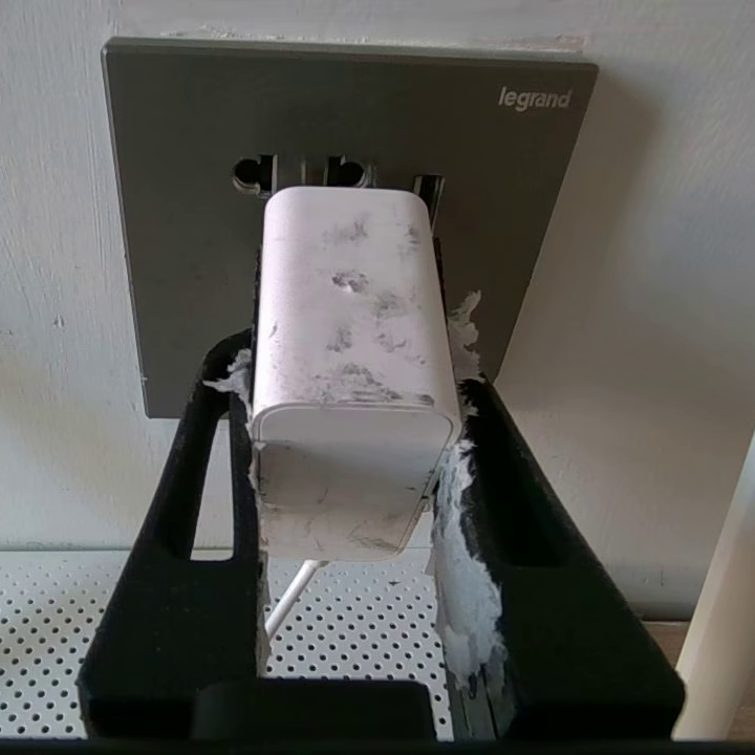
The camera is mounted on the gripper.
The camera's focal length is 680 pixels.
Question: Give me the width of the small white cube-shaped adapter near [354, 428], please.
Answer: 29 mm

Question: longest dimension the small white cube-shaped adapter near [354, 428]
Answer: 66 mm

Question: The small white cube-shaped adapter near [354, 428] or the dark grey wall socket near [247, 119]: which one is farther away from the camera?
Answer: the dark grey wall socket

